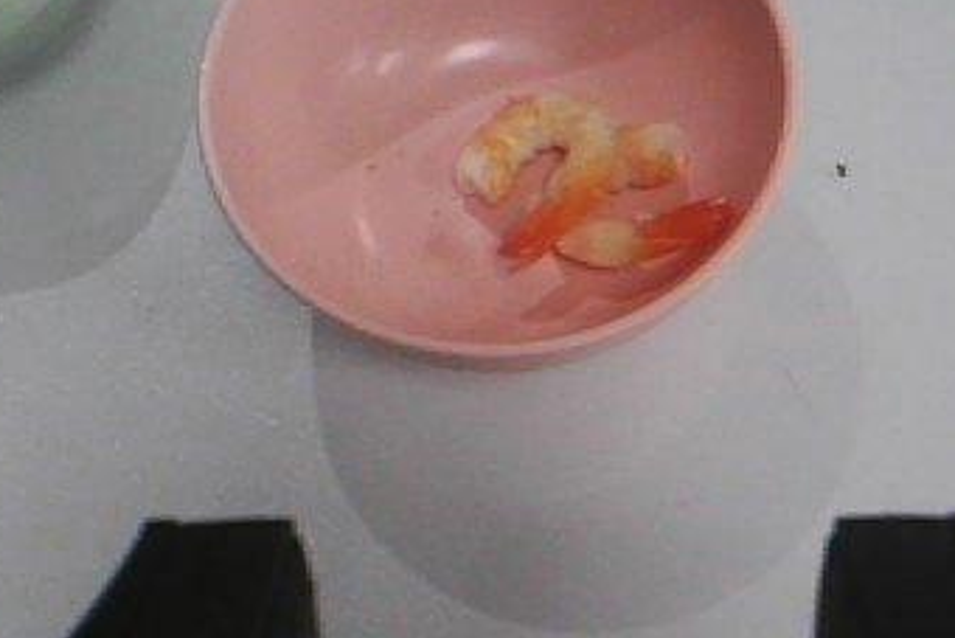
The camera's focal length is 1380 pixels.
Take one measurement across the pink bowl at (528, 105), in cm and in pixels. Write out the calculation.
Actual span ≈ 13.2 cm
Endpoints: (200, 105), (790, 105)
Span in the image = 790 - 200 = 590 px
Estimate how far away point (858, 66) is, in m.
0.381
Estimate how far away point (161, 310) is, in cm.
35.4
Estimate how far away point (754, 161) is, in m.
0.317
